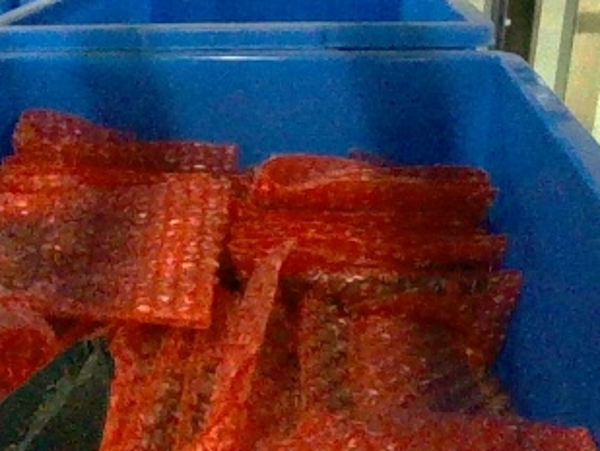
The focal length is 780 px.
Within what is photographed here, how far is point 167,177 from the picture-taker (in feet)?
1.497

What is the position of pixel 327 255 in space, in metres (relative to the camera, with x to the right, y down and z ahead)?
(0.014, 0.015, 0.404)

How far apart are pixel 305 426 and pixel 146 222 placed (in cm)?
16.8

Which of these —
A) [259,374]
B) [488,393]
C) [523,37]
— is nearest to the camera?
[259,374]

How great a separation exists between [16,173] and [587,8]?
21.68 inches

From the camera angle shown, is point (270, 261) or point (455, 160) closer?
point (270, 261)

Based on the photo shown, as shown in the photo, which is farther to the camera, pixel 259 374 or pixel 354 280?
pixel 354 280

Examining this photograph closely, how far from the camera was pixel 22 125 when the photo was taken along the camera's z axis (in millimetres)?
480

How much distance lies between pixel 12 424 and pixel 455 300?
1.142ft

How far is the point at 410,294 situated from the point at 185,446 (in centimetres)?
16.0

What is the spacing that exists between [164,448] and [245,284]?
0.361ft

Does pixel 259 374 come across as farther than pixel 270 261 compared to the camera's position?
No

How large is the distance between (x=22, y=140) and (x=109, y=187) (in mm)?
69

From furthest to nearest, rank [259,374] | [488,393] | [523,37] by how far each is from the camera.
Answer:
[523,37] > [488,393] > [259,374]

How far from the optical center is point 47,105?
513 millimetres

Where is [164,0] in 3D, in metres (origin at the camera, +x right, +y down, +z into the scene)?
(-0.162, -0.268, 0.930)

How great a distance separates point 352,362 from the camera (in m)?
0.360

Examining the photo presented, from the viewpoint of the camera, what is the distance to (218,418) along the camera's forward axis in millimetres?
289

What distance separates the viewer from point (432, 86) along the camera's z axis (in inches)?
19.75

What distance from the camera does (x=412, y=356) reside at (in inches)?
15.03

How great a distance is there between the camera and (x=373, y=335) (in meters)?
0.387

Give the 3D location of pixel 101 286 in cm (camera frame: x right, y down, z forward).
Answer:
(-9.3, 2.9, 37.8)

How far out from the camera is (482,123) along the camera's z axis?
48.9 cm
